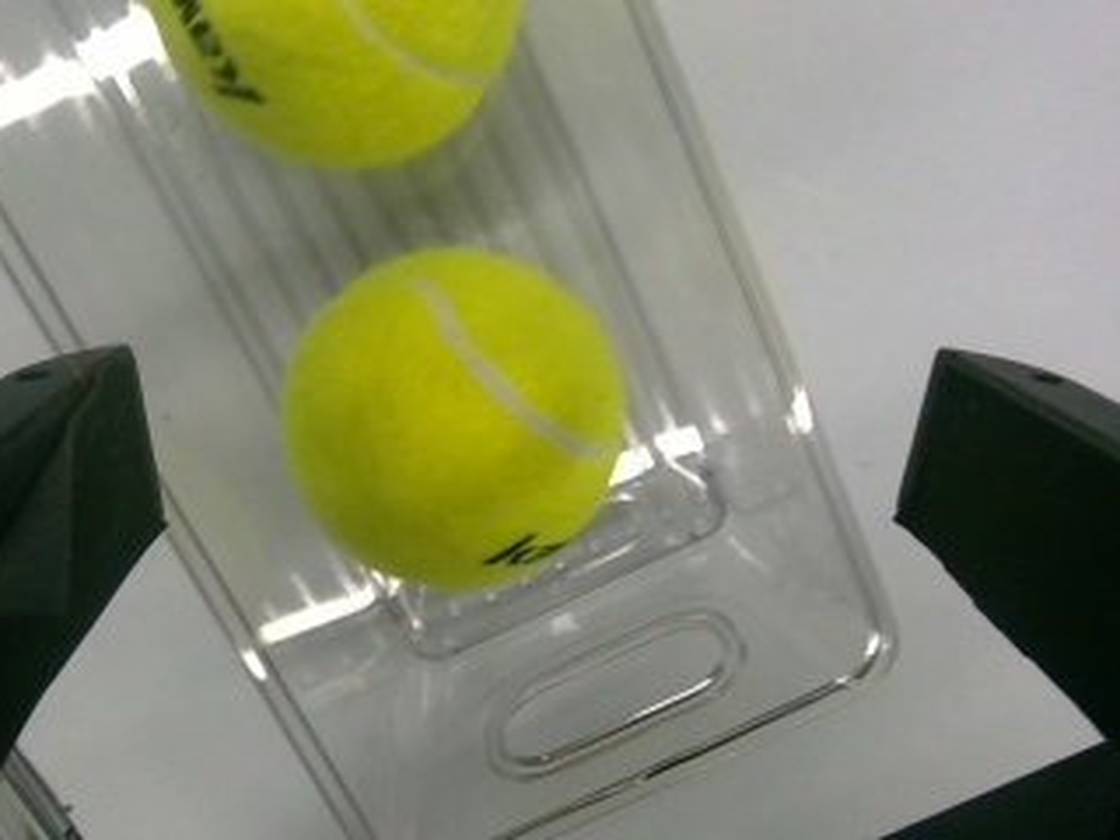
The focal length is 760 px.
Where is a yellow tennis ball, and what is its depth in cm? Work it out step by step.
Location: (344, 78)
Opposite edges: (190, 84), (484, 84)
Span in the image = 484 − 190 = 294 px
Physical span ≈ 4.9 cm
Depth = focal length × physical span / span in the image = 760 × 4.9 / 294 = 12.7 cm
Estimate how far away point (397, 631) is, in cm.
20.2
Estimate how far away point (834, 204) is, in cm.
18.7
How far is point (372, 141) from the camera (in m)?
0.13
